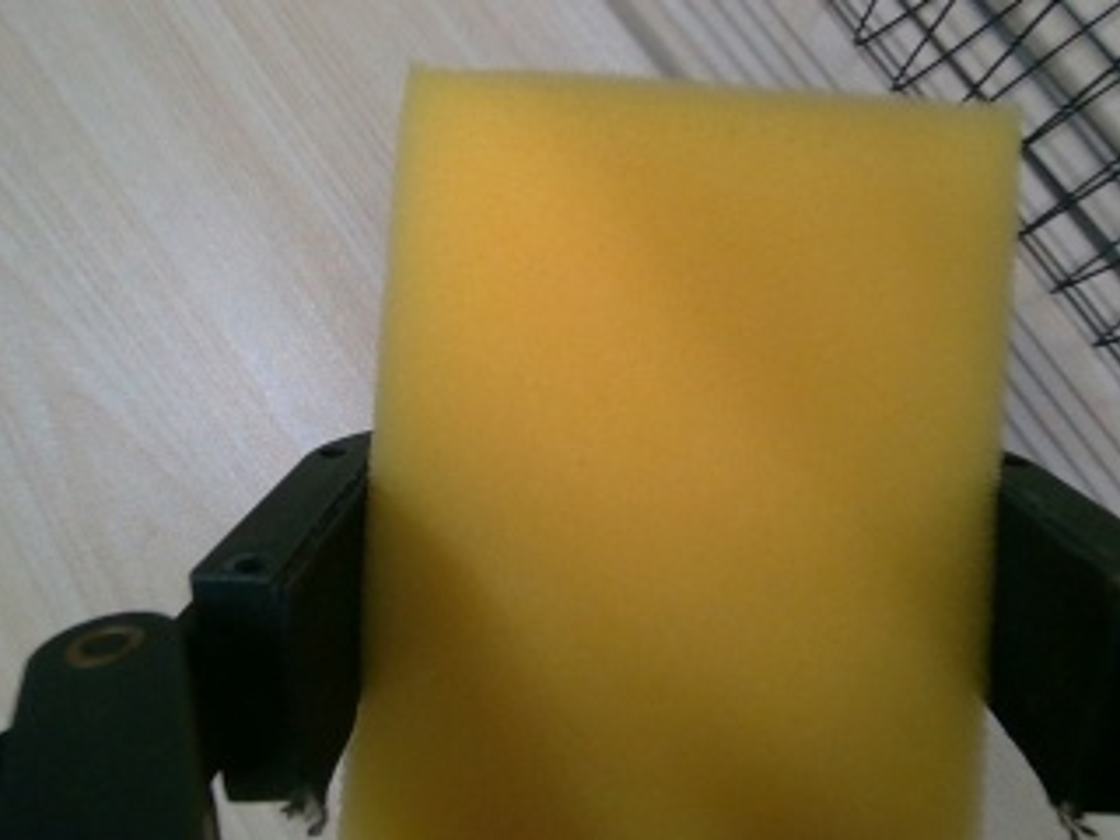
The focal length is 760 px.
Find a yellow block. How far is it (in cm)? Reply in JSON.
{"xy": [684, 428], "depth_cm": 7.9}
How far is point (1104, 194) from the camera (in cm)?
15.3
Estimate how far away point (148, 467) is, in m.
0.163
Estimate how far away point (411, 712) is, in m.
0.081
